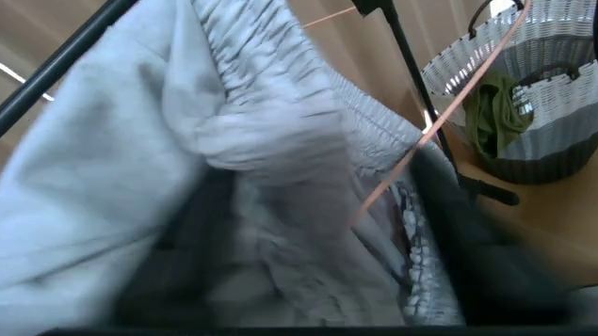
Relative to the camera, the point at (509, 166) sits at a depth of 104.2 centimeters.
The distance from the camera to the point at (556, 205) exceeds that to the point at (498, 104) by 22.4 centimeters.
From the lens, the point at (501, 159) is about 102.3 centimeters away.
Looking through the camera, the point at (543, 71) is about 76.9 centimeters away.
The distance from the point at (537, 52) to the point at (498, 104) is 40.1 centimeters.
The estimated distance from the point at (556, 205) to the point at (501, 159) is 22.6 centimeters.
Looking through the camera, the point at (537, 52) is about 99.7 centimeters away.
